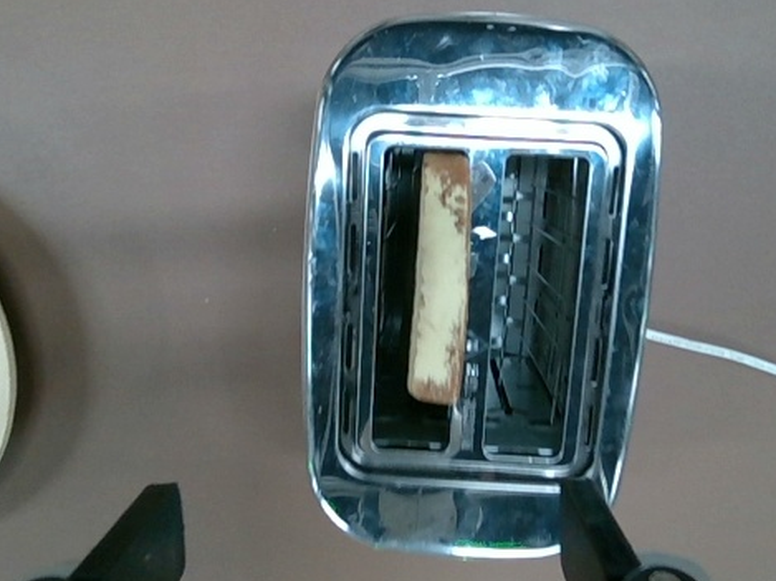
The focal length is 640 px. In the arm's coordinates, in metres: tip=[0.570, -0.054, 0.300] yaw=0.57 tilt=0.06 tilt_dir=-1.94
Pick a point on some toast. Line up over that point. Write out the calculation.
Toast: pixel (442, 275)
Where the gripper would land: (401, 341)
Gap right in the picture ≈ 0.019 m
Gap up in the picture ≈ 0.038 m
Picture right, in the arm's axes = (cos(yaw), sin(yaw)) = (cos(0.57), sin(0.57)) = (0.842, 0.540)
Picture up, in the arm's axes = (-sin(yaw), cos(yaw)) = (-0.540, 0.842)
Move = gap right × picture right + gap up × picture up = 0.019 × (0.842, 0.540) + 0.038 × (-0.540, 0.842) = (-0.005, 0.042) m
Target = tip + move = (0.570, -0.054) + (-0.005, 0.042) = (0.565, -0.012) m
Distance to move = √((-0.005)² + 0.042²) = 0.042 m
Lined up before the move (within 0.02 m)? 0.042 ≥ 0.02, so no
